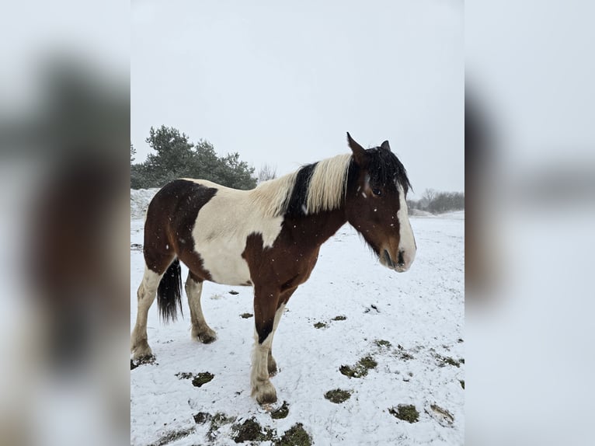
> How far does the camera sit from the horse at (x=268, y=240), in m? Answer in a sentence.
The distance from the camera to the horse at (x=268, y=240) is 1.774 m.
